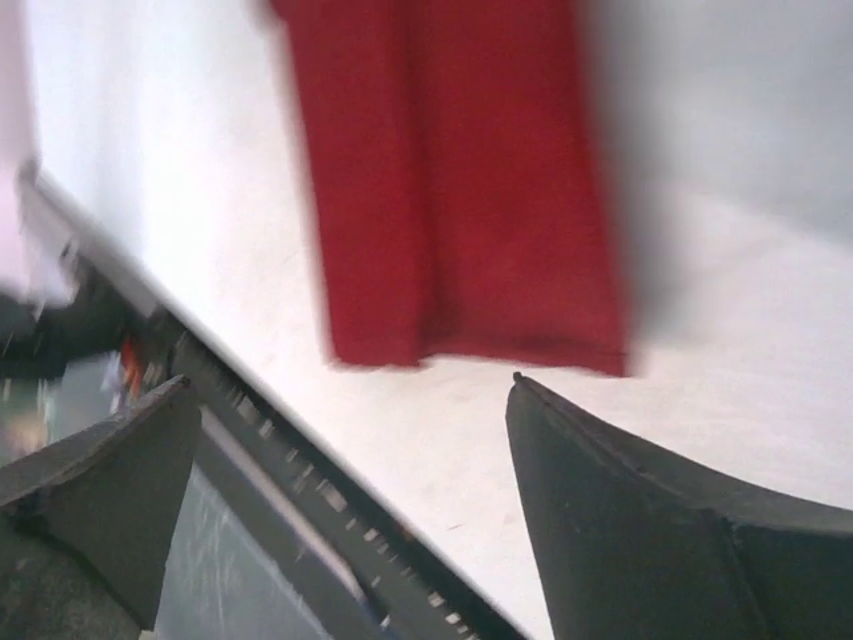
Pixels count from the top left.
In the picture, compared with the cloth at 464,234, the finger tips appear lower.
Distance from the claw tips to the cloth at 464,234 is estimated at 5 in.
